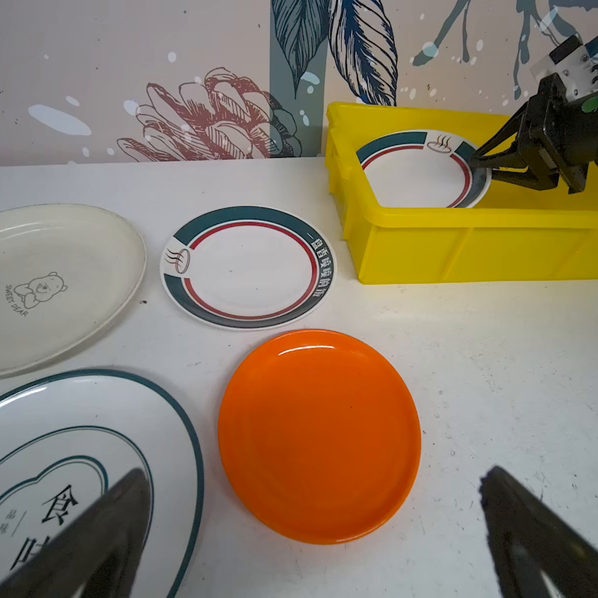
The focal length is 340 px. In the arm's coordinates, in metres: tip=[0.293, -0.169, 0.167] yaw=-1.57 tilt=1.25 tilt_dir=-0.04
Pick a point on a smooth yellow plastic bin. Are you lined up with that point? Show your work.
Smooth yellow plastic bin: pixel (511, 248)
Spot straight below the gripper: (278, 577)
Offset right in the picture ≈ 0.225 m
Offset up in the picture ≈ 0.248 m
Picture right, in the arm's axes = (cos(yaw), sin(yaw)) = (cos(-1.57), sin(-1.57)) = (0.001, -1.000)
Picture up, in the arm's axes = (-sin(yaw), cos(yaw)) = (1.000, 0.001)
Move = offset right × picture right + offset up × picture up = 0.225 × (0.001, -1.000) + 0.248 × (1.000, 0.001) = (0.248, -0.225) m
Target = tip + move = (0.293, -0.169) + (0.248, -0.225) = (0.541, -0.394) m
Distance to move = √(0.248² + (-0.225)²) = 0.335 m
Lined up (within 0.02 m)? 0.335 ≥ 0.02, so no
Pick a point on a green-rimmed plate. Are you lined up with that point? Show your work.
Green-rimmed plate: pixel (412, 171)
Spot straight below the gripper: (278, 577)
Offset right in the picture ≈ 0.148 m
Offset up in the picture ≈ 0.386 m
Picture right, in the arm's axes = (cos(yaw), sin(yaw)) = (cos(-1.57), sin(-1.57)) = (0.001, -1.000)
Picture up, in the arm's axes = (-sin(yaw), cos(yaw)) = (1.000, 0.001)
Move = offset right × picture right + offset up × picture up = 0.148 × (0.001, -1.000) + 0.386 × (1.000, 0.001) = (0.386, -0.148) m
Target = tip + move = (0.293, -0.169) + (0.386, -0.148) = (0.679, -0.317) m
Distance to move = √(0.386² + (-0.148)²) = 0.413 m
Lined up (within 0.02 m)? 0.413 ≥ 0.02, so no
